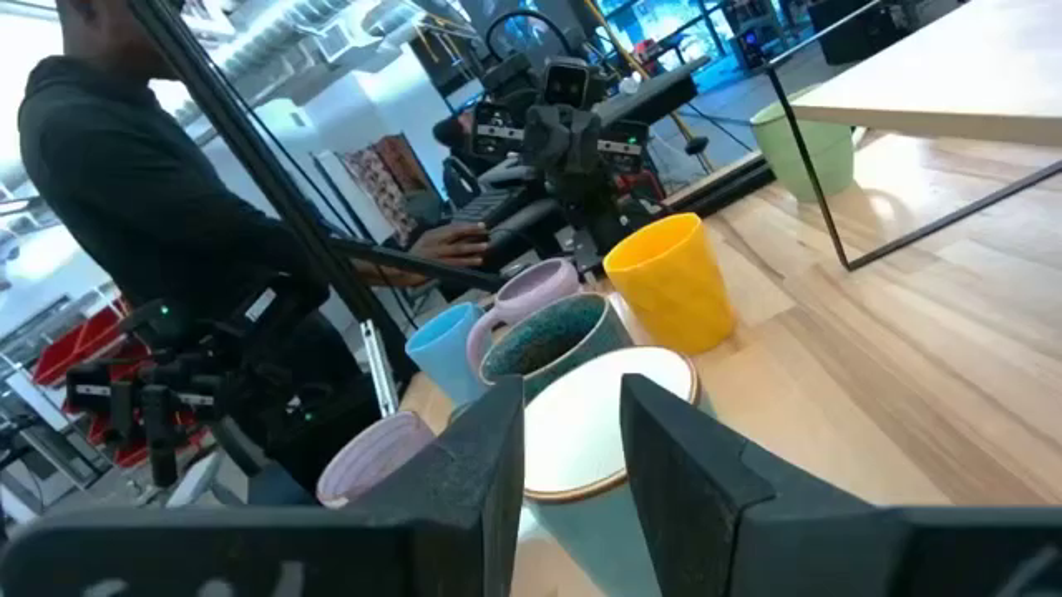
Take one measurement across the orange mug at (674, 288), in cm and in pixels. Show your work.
True size ≈ 7.6 cm
Edges: (632, 310), (717, 268)
Apparent size = √((717 - 632)² + (310 - 268)²) = 95 px
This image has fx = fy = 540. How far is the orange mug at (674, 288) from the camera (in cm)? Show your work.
Distance from the camera = focal length · true size / apparent size = 540 · 7.6 / 95 = 43.2 cm
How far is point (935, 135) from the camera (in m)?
0.242
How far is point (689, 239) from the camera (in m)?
0.426
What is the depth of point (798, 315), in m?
0.416
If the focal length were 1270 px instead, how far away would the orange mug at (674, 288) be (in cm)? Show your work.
Distance from the camera = focal length · true size / apparent size = 1270 · 7.6 / 95 = 101.6 cm
